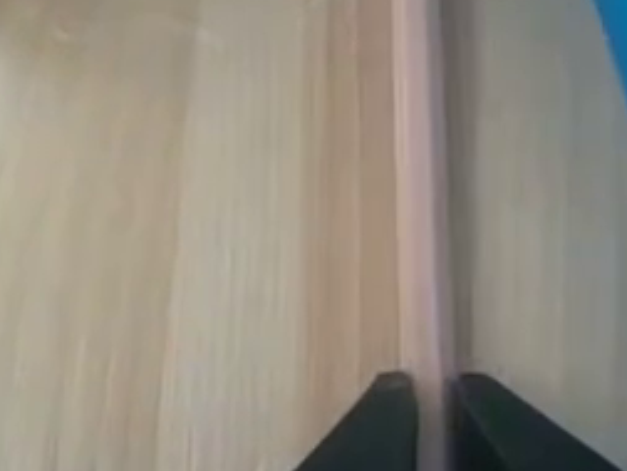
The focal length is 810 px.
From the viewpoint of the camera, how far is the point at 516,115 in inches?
4.21

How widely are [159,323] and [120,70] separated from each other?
38 millimetres

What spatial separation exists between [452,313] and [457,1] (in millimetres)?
45

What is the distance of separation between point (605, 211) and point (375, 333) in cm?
3.3

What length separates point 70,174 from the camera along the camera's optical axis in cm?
11.6

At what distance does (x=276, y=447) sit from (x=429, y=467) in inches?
0.74

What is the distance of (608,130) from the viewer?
10.3 cm

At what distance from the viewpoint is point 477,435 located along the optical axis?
86 millimetres

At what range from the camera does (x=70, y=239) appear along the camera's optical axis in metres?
0.113

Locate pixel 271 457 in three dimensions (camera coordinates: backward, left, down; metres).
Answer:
(-0.097, 0.005, 0.027)

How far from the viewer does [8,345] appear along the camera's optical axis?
111 millimetres

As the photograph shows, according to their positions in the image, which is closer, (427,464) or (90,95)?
(427,464)

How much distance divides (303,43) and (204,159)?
2.2 cm

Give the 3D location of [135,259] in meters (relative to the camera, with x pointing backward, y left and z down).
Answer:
(-0.110, 0.024, 0.003)

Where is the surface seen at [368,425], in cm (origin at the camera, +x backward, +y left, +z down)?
(-8.4, -0.6, 2.0)

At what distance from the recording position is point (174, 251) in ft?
0.356

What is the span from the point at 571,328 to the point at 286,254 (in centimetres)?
3.8

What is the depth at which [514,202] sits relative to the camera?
10.3cm

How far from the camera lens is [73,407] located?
106 mm
